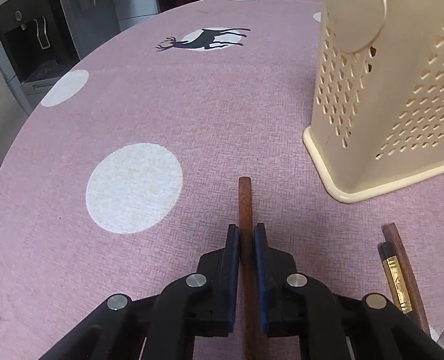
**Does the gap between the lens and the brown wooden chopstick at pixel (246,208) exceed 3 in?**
Yes.

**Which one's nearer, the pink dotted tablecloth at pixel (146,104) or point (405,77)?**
Point (405,77).

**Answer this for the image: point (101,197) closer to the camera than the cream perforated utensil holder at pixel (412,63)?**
No.

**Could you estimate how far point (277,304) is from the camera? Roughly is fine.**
~0.07 m.

